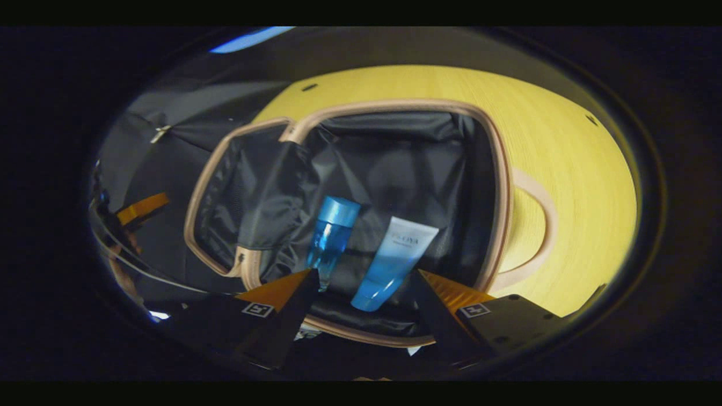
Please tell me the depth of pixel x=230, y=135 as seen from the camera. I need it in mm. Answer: 285 mm
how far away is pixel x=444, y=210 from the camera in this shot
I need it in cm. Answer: 19.3 cm
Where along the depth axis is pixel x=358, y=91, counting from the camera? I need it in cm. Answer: 31.7 cm
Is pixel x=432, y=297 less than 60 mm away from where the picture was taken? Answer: no
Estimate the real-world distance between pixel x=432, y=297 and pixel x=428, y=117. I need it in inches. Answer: 8.5 in
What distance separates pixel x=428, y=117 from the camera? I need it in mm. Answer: 181 mm
